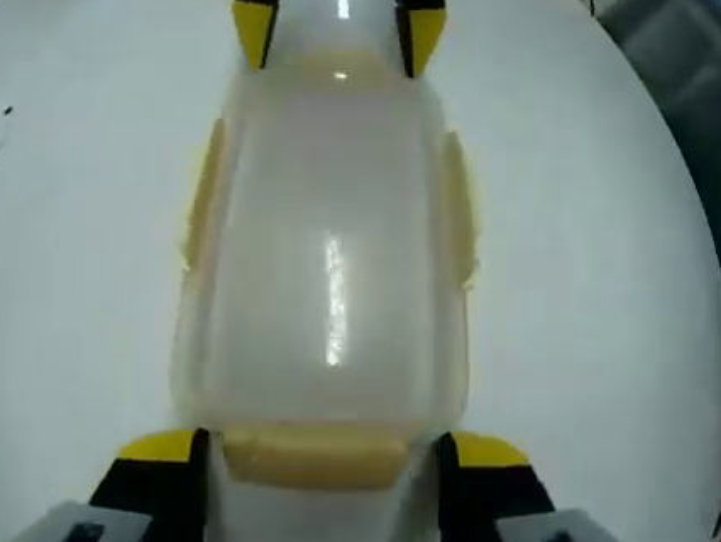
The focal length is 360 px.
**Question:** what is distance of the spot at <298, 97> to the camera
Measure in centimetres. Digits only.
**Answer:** 16.7

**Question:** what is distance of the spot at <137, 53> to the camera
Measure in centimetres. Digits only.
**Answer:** 18.4

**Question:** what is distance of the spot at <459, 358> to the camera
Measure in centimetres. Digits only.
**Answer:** 13.5

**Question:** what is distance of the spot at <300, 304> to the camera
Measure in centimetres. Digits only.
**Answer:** 13.2

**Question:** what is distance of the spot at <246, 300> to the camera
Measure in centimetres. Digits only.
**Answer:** 13.0

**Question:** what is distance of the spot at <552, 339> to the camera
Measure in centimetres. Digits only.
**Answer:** 14.5

